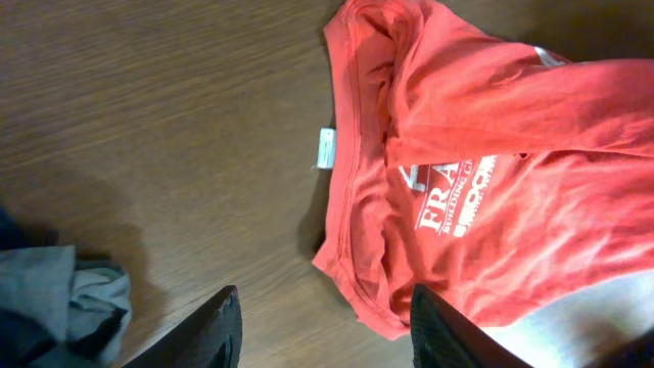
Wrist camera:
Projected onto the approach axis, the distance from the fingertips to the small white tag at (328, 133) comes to twenty-one centimetres.
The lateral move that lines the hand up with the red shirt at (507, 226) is eighteen centimetres to the right.
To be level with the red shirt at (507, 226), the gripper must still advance twenty-one centimetres.
